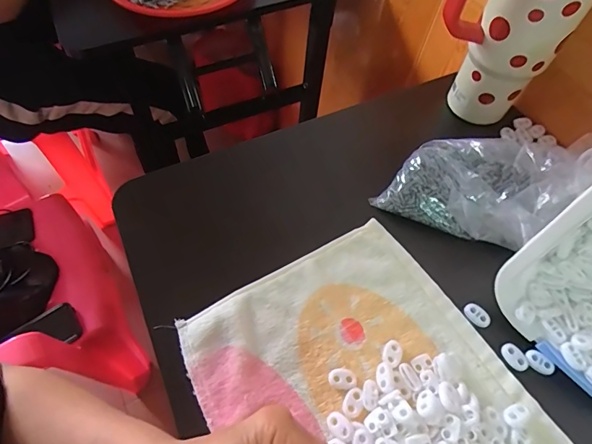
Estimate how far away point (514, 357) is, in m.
0.349
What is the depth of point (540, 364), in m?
0.345
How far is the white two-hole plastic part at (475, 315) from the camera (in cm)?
37.1
